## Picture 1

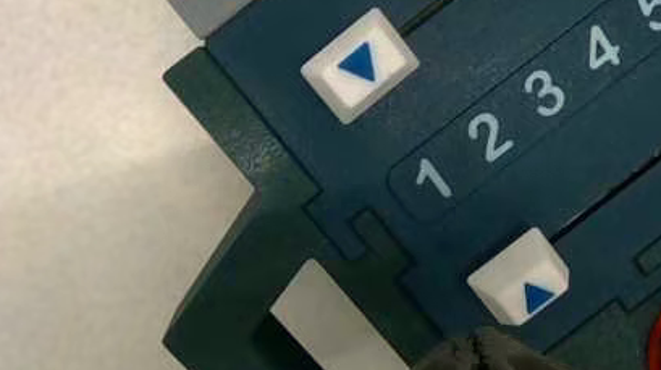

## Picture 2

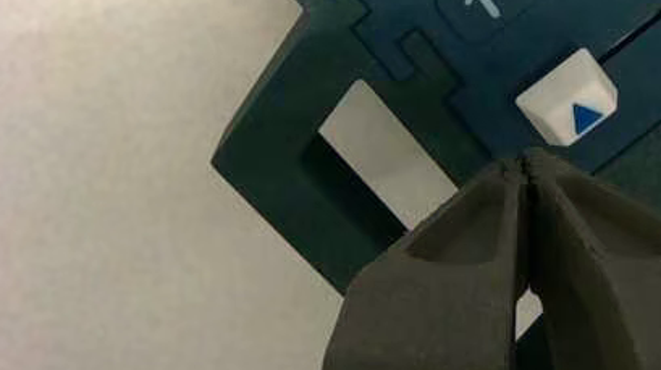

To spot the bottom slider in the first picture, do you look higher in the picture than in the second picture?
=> No.
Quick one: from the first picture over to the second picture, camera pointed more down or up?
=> Down.
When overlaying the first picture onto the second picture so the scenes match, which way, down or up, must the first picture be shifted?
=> Up.
